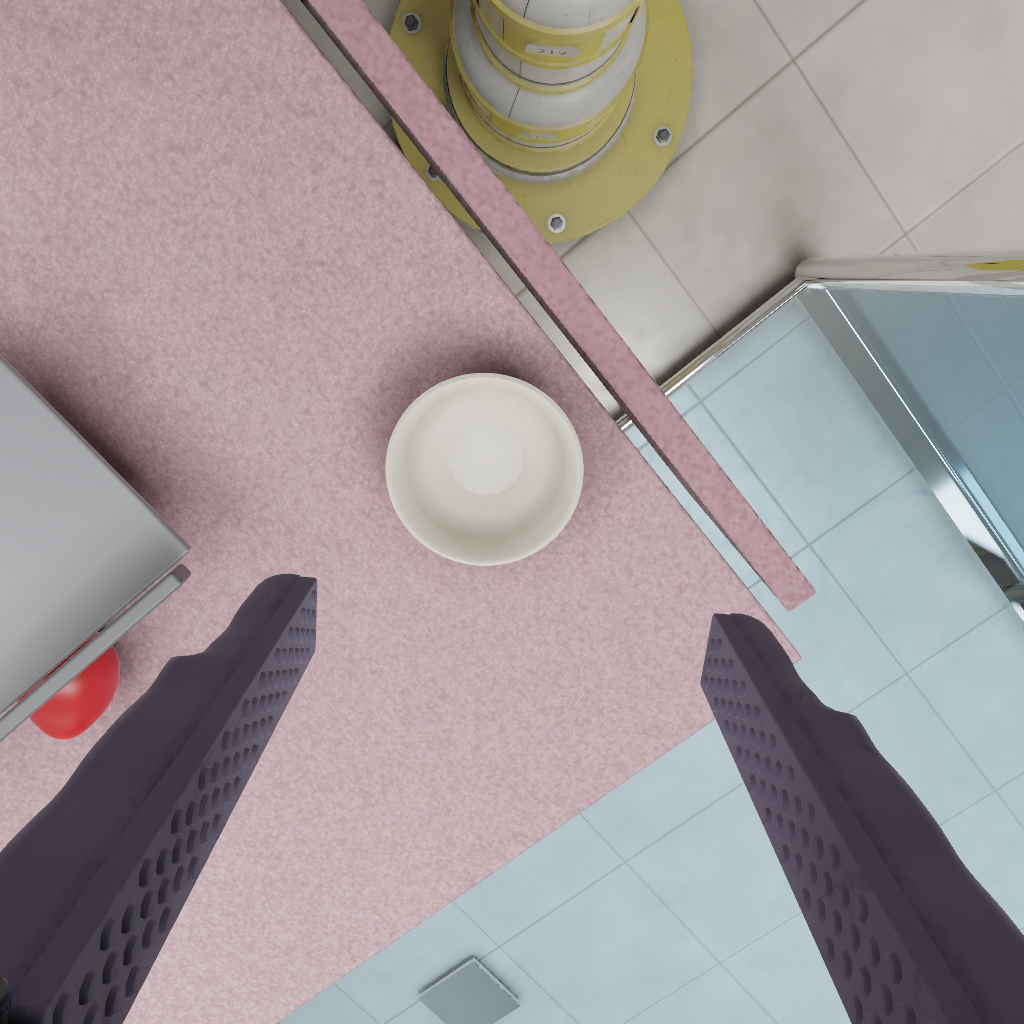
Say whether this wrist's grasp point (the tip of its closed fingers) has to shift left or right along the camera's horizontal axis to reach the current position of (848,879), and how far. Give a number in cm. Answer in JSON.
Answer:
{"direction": "right", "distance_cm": 4.1}

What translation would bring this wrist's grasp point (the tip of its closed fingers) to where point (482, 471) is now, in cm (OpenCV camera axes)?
(-1.6, -4.7, 27.1)

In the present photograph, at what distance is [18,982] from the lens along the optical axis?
0.229ft

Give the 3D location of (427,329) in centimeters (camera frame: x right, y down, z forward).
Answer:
(-4.4, -9.6, 42.3)

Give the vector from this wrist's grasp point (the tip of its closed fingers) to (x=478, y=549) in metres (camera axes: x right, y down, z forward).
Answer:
(-0.018, -0.005, 0.259)

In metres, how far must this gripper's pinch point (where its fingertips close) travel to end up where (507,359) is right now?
0.28

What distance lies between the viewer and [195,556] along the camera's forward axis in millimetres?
457

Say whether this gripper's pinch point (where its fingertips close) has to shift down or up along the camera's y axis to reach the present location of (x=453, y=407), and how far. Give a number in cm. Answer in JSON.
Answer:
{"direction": "up", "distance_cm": 8.0}

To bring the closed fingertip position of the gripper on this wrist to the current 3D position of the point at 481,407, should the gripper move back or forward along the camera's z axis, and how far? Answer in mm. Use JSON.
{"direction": "forward", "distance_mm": 257}

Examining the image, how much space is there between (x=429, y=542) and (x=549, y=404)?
94mm

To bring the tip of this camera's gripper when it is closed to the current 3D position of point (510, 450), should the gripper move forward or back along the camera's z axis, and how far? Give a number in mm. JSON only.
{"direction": "forward", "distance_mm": 268}

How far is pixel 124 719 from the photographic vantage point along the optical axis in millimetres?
108

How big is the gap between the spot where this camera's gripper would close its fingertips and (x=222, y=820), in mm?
71

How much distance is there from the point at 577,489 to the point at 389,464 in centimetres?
9.6

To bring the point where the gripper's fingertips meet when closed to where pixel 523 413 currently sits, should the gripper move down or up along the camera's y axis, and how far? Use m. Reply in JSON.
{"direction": "up", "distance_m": 0.077}

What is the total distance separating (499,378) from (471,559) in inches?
3.74

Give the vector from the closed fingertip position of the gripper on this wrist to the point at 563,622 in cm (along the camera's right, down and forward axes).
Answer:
(3.0, 4.0, 30.4)

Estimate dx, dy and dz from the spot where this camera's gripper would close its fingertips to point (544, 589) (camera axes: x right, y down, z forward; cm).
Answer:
(1.9, 2.0, 29.8)

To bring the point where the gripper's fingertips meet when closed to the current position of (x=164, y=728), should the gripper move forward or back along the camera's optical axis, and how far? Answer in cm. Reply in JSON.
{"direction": "back", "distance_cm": 6.0}

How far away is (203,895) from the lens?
0.52 metres
